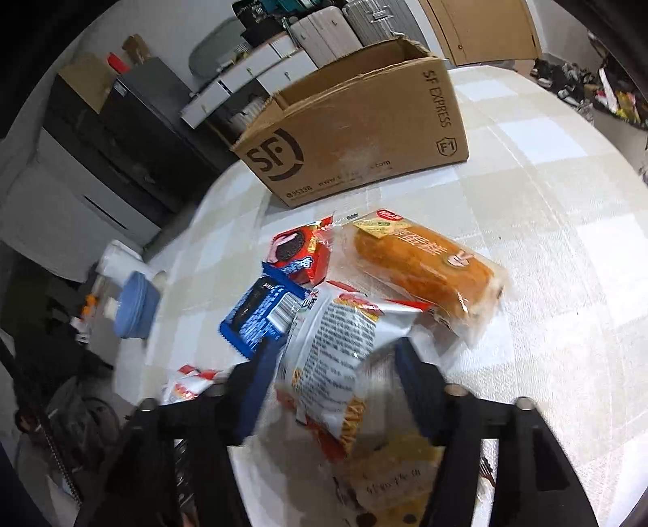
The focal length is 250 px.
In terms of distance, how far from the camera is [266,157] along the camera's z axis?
0.776 ft

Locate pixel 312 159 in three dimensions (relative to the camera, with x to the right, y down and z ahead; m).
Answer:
(-0.023, -0.125, 0.236)

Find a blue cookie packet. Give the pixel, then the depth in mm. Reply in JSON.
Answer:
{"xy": [259, 312], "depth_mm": 204}

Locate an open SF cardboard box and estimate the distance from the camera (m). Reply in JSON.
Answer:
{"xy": [357, 134], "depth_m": 0.205}

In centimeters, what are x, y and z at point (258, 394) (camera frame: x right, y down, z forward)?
(-2.9, 4.3, 8.4)

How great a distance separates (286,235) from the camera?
239 millimetres

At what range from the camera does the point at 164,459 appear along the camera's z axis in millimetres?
44

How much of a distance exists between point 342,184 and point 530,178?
203 mm

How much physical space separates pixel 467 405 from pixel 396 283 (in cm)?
10.2

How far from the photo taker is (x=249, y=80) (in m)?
1.304

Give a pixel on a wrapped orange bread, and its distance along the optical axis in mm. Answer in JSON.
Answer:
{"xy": [425, 268], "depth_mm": 142}

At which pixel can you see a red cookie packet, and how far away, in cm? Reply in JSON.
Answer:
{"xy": [300, 256], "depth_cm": 21.4}

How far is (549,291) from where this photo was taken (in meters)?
0.128

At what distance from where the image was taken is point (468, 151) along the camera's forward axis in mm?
202

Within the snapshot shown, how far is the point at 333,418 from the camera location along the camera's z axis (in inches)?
3.84

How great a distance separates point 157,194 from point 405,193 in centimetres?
315.3

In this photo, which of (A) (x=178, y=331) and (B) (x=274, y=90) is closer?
(A) (x=178, y=331)

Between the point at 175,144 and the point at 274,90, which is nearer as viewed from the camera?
the point at 274,90

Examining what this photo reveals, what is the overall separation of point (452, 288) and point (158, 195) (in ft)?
10.629

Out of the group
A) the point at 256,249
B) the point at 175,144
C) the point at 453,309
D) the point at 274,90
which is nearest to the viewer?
the point at 453,309

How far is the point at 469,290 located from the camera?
0.124 m
